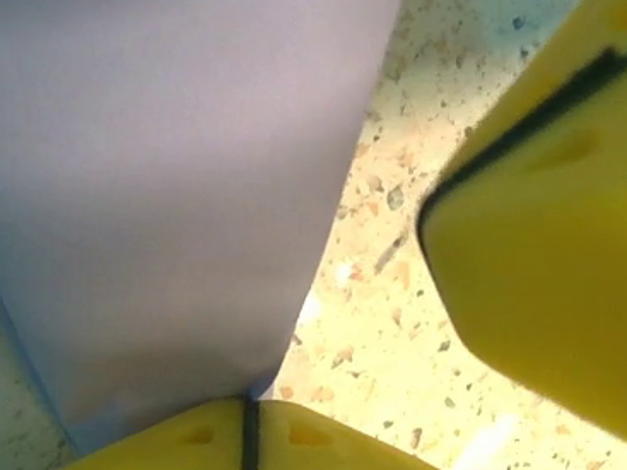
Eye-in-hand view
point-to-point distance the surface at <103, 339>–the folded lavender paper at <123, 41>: 37 mm
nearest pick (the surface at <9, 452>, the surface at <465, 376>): The surface at <9, 452>
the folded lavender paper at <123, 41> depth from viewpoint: 79 mm
